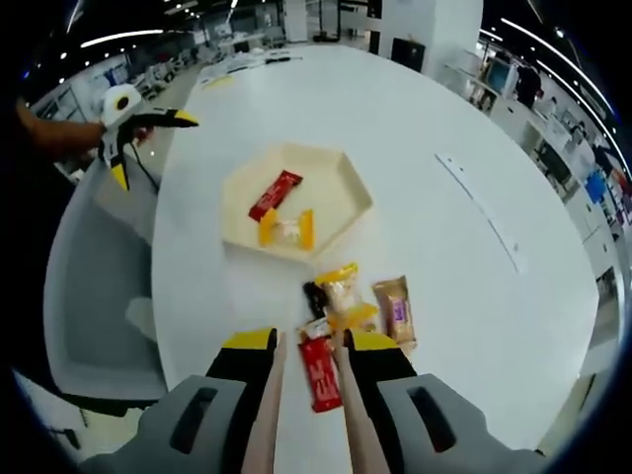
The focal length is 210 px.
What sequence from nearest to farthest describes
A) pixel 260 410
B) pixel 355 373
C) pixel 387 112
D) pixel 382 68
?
pixel 260 410 → pixel 355 373 → pixel 387 112 → pixel 382 68

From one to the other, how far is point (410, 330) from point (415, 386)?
0.568 feet

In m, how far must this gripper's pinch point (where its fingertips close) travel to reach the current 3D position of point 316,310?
0.102

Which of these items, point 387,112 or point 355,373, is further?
point 387,112

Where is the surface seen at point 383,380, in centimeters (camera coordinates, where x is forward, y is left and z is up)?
(6.0, -2.6, -5.2)

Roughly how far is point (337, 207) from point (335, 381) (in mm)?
226

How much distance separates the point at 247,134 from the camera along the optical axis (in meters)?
0.419

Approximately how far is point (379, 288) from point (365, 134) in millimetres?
334

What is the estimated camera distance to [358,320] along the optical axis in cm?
21.0

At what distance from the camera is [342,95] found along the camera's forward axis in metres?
0.523

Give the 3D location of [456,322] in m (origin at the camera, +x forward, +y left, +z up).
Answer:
(0.212, -0.189, -0.110)

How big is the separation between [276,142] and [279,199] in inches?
6.89

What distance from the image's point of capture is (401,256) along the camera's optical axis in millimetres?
263

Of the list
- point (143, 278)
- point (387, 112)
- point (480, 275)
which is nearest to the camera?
point (480, 275)

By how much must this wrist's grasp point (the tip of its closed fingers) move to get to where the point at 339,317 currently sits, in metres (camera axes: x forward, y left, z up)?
(0.085, -0.017, -0.029)

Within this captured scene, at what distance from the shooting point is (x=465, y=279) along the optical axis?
9.41 inches

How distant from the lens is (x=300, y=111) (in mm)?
467

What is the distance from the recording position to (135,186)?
1.041 ft

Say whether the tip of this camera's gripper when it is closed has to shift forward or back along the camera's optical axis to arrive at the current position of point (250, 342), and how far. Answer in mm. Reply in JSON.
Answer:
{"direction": "back", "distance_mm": 42}

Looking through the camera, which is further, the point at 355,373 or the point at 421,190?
the point at 421,190

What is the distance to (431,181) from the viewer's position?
1.095 ft

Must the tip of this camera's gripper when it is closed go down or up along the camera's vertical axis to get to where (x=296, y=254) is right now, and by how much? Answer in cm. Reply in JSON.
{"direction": "up", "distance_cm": 3.7}

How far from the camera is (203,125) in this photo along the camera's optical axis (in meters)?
0.469

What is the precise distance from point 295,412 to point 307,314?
0.120 m

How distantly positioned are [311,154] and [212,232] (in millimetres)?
202

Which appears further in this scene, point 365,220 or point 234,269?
point 365,220

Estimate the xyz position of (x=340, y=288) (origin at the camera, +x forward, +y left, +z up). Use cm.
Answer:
(22.2, -3.0, -5.4)
